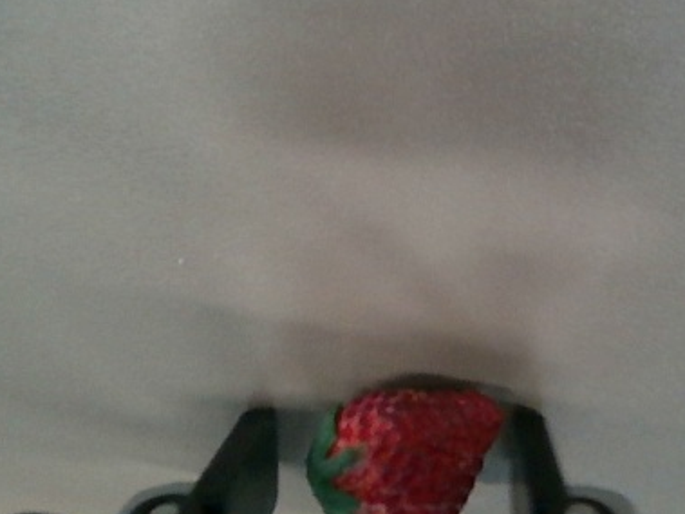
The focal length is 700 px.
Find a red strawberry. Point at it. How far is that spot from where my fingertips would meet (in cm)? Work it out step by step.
Where the fingertips would meet: at (399, 449), depth ≈ 16.4 cm
Red strawberry: at (394, 458), depth ≈ 12.9 cm
Forward = object depth - fingertip depth = 12.9 - 16.4 = -3.5 cm
Right of the fingertips ≈ 0.1 cm
Down from the fingertips ≈ -1.1 cm
Total distance = √(forward² + right² + down²) = √((-3.5)² + 0.1² + (-1.1)²) = 3.7 cm
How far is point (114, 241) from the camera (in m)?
0.136
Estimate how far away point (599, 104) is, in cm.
12.8
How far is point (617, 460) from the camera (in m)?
0.156
